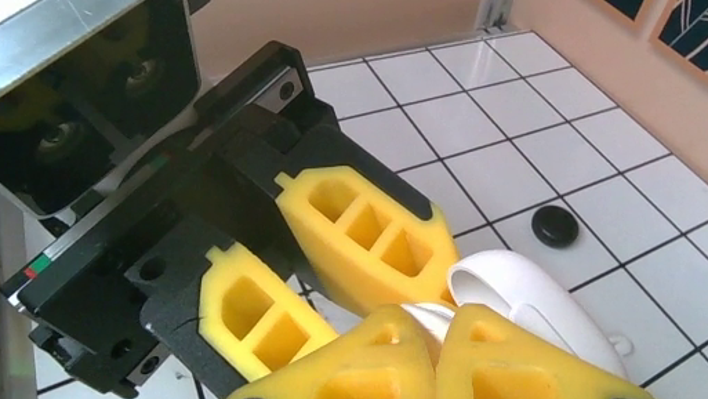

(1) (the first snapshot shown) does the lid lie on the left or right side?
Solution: right
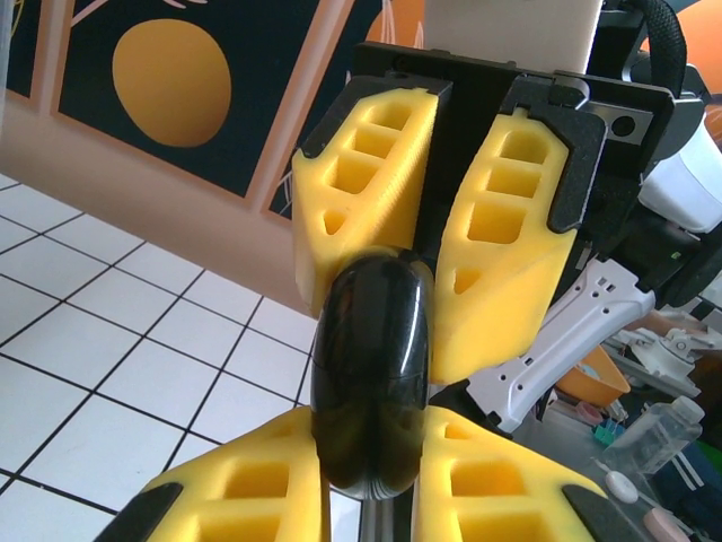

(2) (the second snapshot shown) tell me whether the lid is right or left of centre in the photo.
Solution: right
